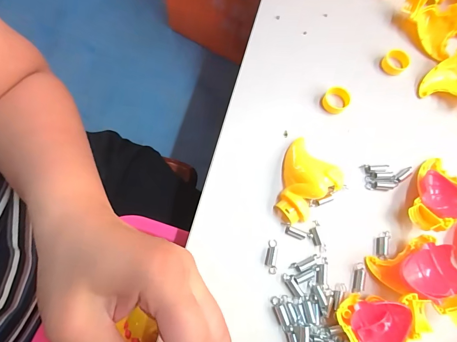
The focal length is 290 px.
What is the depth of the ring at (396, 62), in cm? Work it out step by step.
Edge pixels: (379, 62), (410, 62)
True size ≈ 3.2 cm
Size in the image = 410 - 379 = 31 px
Depth = focal length * true size / size in the image = 290 * 3.2 / 31 = 29.9 cm
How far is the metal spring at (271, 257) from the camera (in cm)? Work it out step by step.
Edge pixels: (271, 239), (270, 274)
True size ≈ 2.9 cm
Size in the image = sqrt((271 - 270)^2 + (274 - 239)^2) = 35 px
Depth = focal length * true size / size in the image = 290 * 2.9 / 35 = 24.0 cm
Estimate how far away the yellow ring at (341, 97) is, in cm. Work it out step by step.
Edge pixels: (320, 100), (350, 100)
True size ≈ 3.0 cm
Size in the image = 350 - 320 = 30 px
Depth = focal length * true size / size in the image = 290 * 3.0 / 30 = 29.0 cm
